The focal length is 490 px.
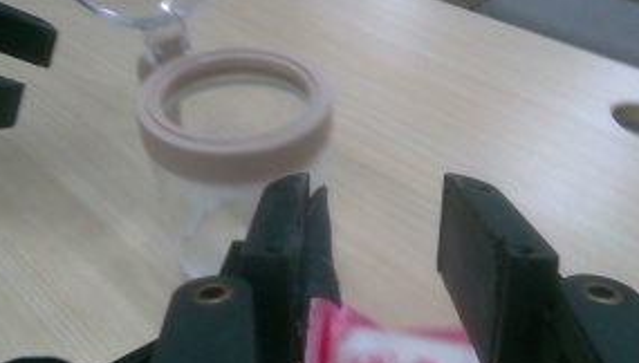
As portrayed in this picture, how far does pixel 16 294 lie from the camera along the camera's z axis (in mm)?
235

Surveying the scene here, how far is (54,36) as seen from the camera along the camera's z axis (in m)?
0.257

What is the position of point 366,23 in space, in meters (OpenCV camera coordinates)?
(0.045, -0.150, 0.461)

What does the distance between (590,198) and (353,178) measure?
0.479ft

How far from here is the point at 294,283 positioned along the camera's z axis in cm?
7.5

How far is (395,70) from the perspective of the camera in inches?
15.72

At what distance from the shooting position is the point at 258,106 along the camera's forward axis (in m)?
0.225

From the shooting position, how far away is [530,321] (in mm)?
73

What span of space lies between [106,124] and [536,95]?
0.321 metres

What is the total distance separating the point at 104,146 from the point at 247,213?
172 millimetres

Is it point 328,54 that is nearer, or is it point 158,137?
point 158,137

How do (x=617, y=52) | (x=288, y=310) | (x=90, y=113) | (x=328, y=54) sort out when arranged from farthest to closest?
(x=617, y=52)
(x=328, y=54)
(x=90, y=113)
(x=288, y=310)

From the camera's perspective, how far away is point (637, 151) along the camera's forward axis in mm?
329

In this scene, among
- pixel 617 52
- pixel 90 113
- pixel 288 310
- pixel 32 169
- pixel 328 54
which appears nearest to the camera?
pixel 288 310

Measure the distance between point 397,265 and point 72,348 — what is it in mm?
157

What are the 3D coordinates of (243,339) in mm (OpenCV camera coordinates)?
(-9, 19, 59)

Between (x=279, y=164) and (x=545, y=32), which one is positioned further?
(x=545, y=32)

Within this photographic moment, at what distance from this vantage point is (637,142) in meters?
0.336

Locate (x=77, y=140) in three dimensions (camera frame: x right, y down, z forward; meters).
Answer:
(-0.159, -0.027, 0.323)

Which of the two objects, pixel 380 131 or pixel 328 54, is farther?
pixel 328 54

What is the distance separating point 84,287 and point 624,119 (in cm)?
39.2

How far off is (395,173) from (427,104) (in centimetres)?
8.5

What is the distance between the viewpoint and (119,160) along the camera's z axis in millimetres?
309
